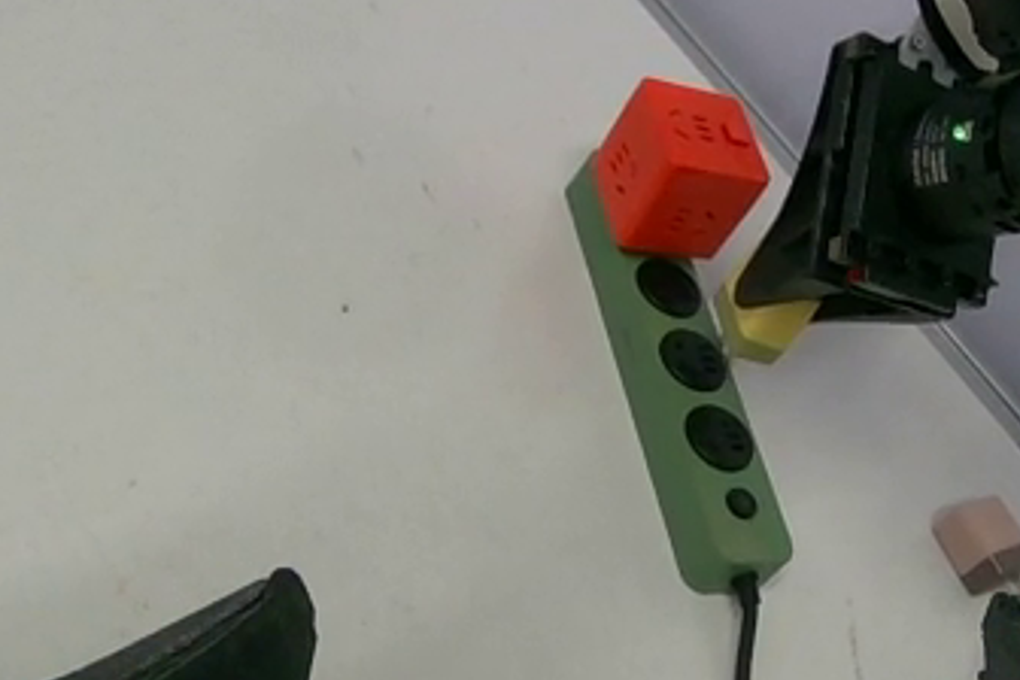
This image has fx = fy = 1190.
From where the picture was taken, the red cube socket is about 54.9 centimetres away.
In reality, the red cube socket is 7.7 centimetres wide.
